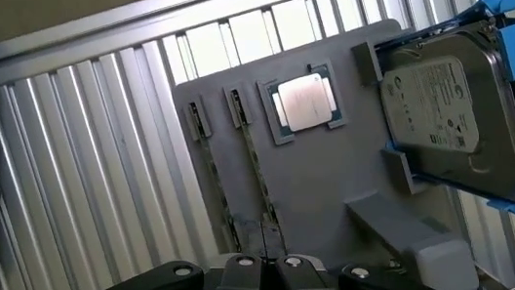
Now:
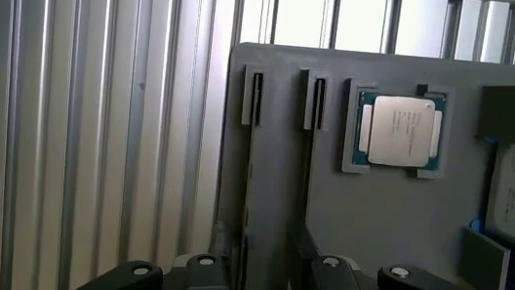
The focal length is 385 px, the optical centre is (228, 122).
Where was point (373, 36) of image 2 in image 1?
[264, 45]
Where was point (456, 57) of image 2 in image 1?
[327, 34]
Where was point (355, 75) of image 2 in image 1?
[258, 77]
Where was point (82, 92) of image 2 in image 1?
[84, 160]
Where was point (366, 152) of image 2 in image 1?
[287, 126]
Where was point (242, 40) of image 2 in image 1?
[176, 83]
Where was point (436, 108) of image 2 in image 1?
[322, 77]
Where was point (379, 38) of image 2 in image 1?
[269, 44]
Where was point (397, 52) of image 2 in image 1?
[284, 48]
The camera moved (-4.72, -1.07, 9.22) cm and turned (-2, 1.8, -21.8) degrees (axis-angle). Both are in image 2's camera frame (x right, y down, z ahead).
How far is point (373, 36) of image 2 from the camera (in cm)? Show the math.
Match in image 1: (264, 45)
Lens distortion: small
Without the rotation = (264, 45) rotated by (2, -1.8, 21.8) degrees = (281, 48)
Parallax in x = 281 - 373 = -92 px
Pixels from centre = 281 - 228 = 53 px
Depth = (focal length * move right - pixels from centre * move ahead) / parallax = (385 * (-4.72) - 53 * 9.22) / (-92) = (-1817.2 - 488.66) / (-92) = -2305.86 / (-92) = 25.1 cm
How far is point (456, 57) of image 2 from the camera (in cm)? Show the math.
Match in image 1: (327, 34)
Lens distortion: small
Without the rotation = (327, 34) rotated by (2, -1.8, 21.8) degrees = (343, 62)
Parallax in x = 343 - 456 = -113 px
Pixels from centre = 343 - 228 = 115 px
Depth = (focal length * move right - pixels from centre * move ahead) / parallax = (385 * (-4.72) - 115 * 9.22) / (-113) = (-1817.2 - 1060.3) / (-113) = -2877.5 / (-113) = 25.5 cm
